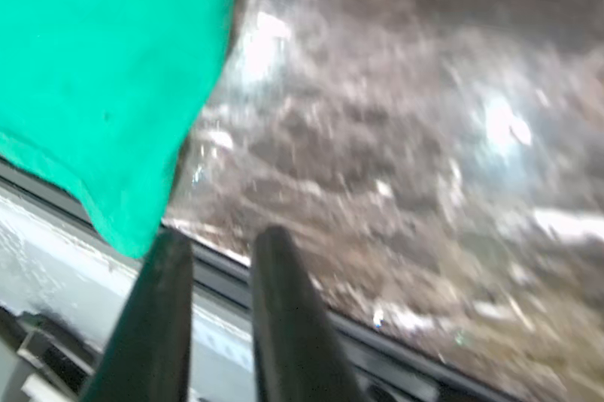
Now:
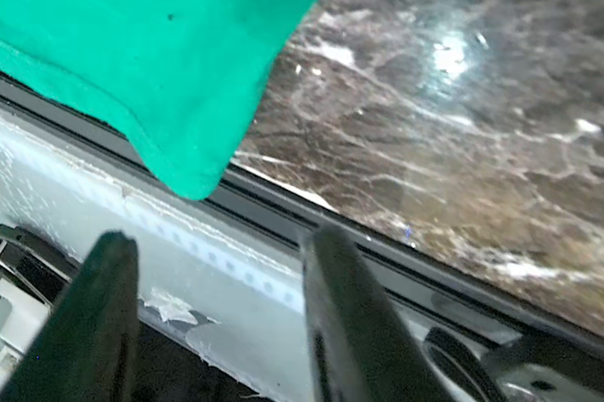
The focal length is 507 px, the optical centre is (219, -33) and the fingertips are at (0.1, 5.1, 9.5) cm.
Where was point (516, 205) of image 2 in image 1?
[377, 259]
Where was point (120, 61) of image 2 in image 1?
[74, 143]
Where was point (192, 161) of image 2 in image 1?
[126, 224]
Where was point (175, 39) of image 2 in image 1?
[111, 132]
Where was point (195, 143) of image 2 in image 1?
[127, 208]
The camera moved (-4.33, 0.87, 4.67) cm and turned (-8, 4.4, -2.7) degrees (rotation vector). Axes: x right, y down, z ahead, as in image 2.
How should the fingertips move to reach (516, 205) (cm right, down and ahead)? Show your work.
In image 1: (377, 259)
Lens distortion: small
With the camera's turn undone = (377, 259) rotated by (8, -4.4, 2.7) degrees = (315, 172)
Shift in x = 315 − 516 = -201 px
Pixels from centre = 315 − 219 = 96 px
Depth = (focal length × move right − pixels from centre × move ahead) / shift = (507 × (-4.33) − 96 × 4.67) / (-201) = (-2195.31 − 448.32) / (-201) = -2643.63 / (-201) = 13.2 cm
Right of the camera ≈ 7.7 cm
Down from the camera ≈ 5.8 cm
From the fingertips = (right, down, depth) − fingertips = (7.7, 5.8, 13.2) − (0.1, 5.1, 9.5) = (7.6, 0.7, 3.7) cm
Would the fingertips close on that exact spot? no
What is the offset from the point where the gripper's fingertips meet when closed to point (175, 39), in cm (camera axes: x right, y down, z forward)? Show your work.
In image 1: (111, 132)
Lens distortion: small
With the camera's turn undone = (111, 132) rotated by (8, -4.4, 2.7) degrees = (68, 53)
Shift in x = 68 − 175 = -107 px
Pixels from centre = 68 − 219 = -151 px
Depth = (focal length × move right − pixels from centre × move ahead) / shift = (507 × (-4.33) − (-151) × 4.67) / (-107) = (-2195.31 − (-705.17)) / (-107) = -1490.14 / (-107) = 13.9 cm
Right of the camera = (x − centre x) × depth / focal length = (175 − 219) × 13.9 / 507 = -1.2 cm
Down from the camera = (y − centre y) × depth / focal length = (39 − (-33)) × 13.9 / 507 = 2.0 cm
From the fingertips = (right, down, depth) − fingertips = (-1.2, 2.0, 13.9) − (0.1, 5.1, 9.5) = (-1.3, -3.1, 4.4) cm
Would the fingertips close on that exact spot? no
